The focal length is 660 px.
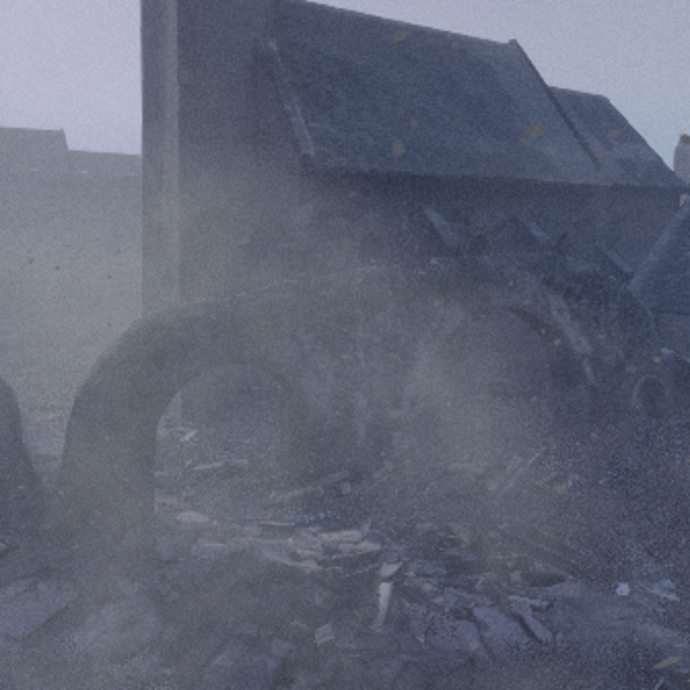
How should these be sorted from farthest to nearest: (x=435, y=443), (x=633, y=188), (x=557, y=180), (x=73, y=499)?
(x=633, y=188)
(x=557, y=180)
(x=435, y=443)
(x=73, y=499)

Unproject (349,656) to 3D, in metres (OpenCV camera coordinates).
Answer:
(0.05, 3.61, 8.69)

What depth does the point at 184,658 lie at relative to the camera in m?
8.90

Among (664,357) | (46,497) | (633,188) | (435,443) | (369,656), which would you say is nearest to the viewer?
(369,656)

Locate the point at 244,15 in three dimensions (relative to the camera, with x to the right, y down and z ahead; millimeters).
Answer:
(-2972, -9704, 17982)

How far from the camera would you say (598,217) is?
24431 millimetres

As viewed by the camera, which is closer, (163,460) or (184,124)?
(163,460)

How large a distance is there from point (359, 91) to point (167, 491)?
12.8m

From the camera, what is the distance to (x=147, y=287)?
67.2 ft

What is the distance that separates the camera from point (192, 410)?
61.9ft

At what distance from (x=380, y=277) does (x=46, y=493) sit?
7.65m

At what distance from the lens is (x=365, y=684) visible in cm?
808

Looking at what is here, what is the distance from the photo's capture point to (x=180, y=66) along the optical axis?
676 inches

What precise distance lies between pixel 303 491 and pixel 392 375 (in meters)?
3.02

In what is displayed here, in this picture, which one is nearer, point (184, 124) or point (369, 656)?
point (369, 656)

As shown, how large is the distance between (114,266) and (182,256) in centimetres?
2097

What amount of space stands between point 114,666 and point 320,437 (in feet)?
19.0

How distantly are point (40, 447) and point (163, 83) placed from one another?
10.4 meters

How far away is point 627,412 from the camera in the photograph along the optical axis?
1862cm

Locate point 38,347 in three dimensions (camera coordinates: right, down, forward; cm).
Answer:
(-1370, -11, 2985)

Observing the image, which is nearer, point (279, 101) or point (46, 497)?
point (46, 497)

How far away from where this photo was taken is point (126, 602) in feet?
31.7

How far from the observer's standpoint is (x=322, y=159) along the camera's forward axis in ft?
55.1
